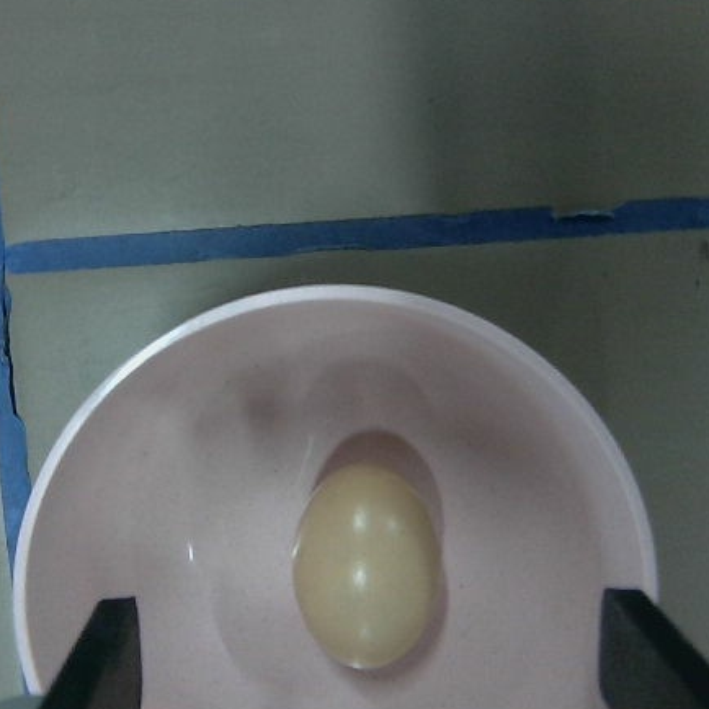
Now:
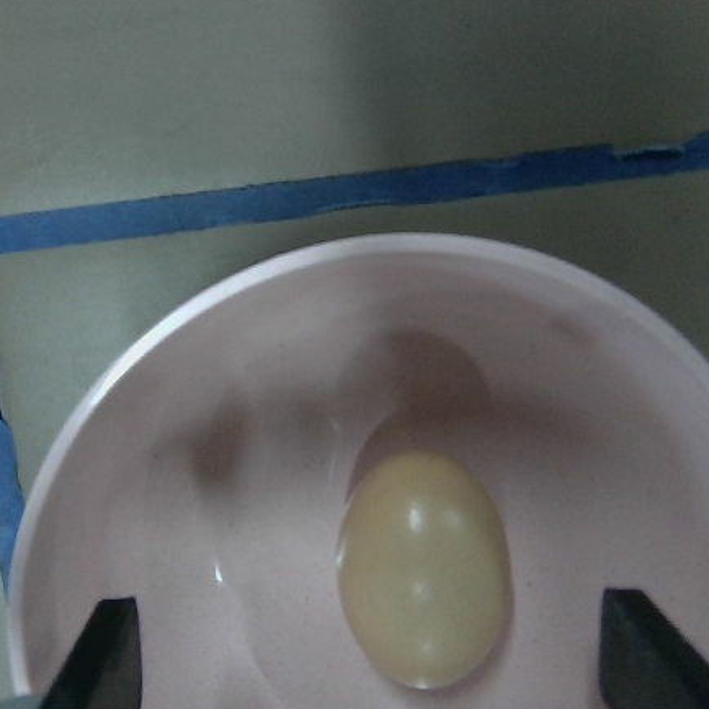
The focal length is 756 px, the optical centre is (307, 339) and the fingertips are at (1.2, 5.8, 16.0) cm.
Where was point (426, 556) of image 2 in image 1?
[367, 555]
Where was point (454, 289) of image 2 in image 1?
[405, 328]
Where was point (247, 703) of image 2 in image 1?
[212, 674]
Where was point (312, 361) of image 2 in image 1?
[283, 382]
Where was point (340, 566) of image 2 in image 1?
[295, 558]
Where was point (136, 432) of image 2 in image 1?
[128, 433]
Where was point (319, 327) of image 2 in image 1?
[289, 354]
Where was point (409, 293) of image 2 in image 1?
[367, 331]
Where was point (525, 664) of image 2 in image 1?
[454, 654]
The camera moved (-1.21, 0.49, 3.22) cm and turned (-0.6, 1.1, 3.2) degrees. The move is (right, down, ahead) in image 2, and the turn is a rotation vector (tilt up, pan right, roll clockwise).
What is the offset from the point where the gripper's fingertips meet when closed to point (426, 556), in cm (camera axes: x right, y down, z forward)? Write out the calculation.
Same point in image 1: (367, 555)
Lens distortion: small
With the camera's turn undone = (367, 555) rotated by (0.6, -1.1, -3.2) degrees = (364, 543)
Parallax in x = 364 - 426 = -62 px
Pixels from centre = 364 - 307 = 57 px
Depth = (focal length * move right - pixels from centre * move ahead) / parallax = (756 * (-1.21) - 57 * 3.22) / (-62) = (-914.76 - 183.54) / (-62) = -1098.3 / (-62) = 17.7 cm
Right of the camera = (x - centre x) * depth / focal length = (426 - 307) * 17.7 / 756 = 2.8 cm
Down from the camera = (y - centre y) * depth / focal length = (556 - 339) * 17.7 / 756 = 5.1 cm
From the fingertips = (right, down, depth) - fingertips = (2.8, 5.1, 17.7) - (1.2, 5.8, 16.0) = (1.6, -0.7, 1.7) cm
Between the fingers? no
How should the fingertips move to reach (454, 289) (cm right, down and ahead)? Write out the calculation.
Same point in image 1: (405, 328)
Lens distortion: small
With the camera's turn undone = (405, 328) rotated by (0.6, -1.1, -3.2) degrees = (389, 315)
Parallax in x = 389 - 454 = -65 px
Pixels from centre = 389 - 307 = 82 px
Depth = (focal length * move right - pixels from centre * move ahead) / parallax = (756 * (-1.21) - 82 * 3.22) / (-65) = (-914.76 - 264.04) / (-65) = -1178.8 / (-65) = 18.1 cm
Right of the camera = (x - centre x) * depth / focal length = (454 - 307) * 18.1 / 756 = 3.5 cm
Down from the camera = (y - centre y) * depth / focal length = (289 - 339) * 18.1 / 756 = -1.2 cm
From the fingertips = (right, down, depth) - fingertips = (3.5, -1.2, 18.1) - (1.2, 5.8, 16.0) = (2.3, -7.0, 2.1) cm
Between the fingers? no
